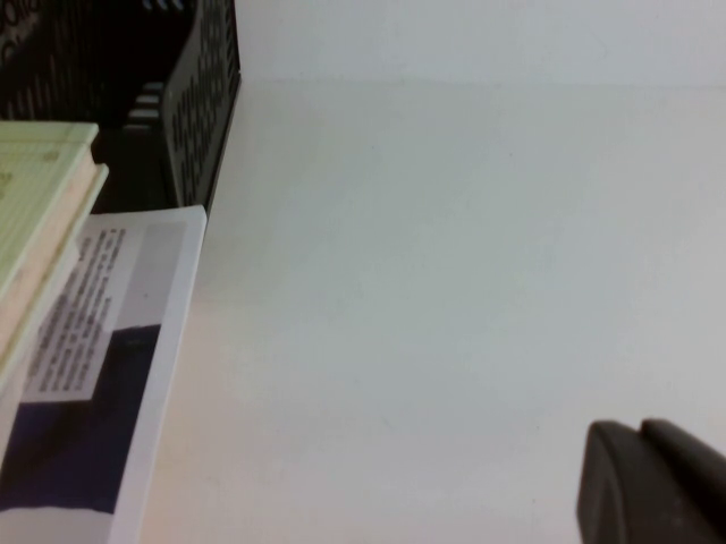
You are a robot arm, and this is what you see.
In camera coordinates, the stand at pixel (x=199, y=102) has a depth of 406 mm.
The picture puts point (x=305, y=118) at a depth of 537 mm.
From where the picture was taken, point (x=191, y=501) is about 286 mm away.
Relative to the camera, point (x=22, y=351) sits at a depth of 219 mm.
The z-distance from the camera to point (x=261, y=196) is 454 mm.
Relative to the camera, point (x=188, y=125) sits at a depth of 378 mm.
